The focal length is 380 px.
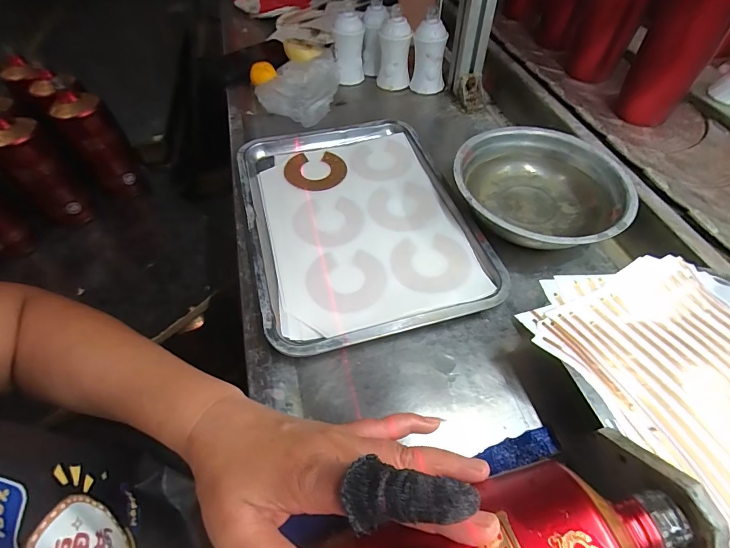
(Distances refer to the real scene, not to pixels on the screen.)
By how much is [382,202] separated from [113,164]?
0.508 metres

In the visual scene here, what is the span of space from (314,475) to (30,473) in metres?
0.152

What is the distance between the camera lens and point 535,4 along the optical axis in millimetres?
746

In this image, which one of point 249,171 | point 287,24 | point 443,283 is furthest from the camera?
point 287,24

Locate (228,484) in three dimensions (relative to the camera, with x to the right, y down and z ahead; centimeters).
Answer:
(-7.1, 11.0, 20.0)

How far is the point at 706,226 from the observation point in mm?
430

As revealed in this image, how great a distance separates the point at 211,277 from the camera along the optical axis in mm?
605

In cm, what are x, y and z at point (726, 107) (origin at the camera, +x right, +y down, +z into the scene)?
(53.6, -24.6, 56.8)

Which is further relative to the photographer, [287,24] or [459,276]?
[287,24]

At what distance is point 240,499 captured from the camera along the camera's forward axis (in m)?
0.194

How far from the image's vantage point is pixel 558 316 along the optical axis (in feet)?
1.087

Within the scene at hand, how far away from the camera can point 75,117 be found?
61.2 centimetres

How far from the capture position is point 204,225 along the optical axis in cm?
70.8

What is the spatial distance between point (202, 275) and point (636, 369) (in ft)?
1.864

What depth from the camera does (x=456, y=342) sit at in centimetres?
37.7

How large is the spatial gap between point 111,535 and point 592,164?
0.577 m

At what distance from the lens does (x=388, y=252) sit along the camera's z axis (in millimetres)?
442

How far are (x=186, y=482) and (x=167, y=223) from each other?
0.542 metres

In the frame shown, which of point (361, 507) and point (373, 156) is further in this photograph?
point (373, 156)

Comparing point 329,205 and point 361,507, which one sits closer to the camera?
point 361,507

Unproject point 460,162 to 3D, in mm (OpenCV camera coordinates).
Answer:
(116, -135, 464)

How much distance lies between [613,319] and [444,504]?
261mm

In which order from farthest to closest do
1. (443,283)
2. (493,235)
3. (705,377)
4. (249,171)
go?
(249,171)
(493,235)
(443,283)
(705,377)
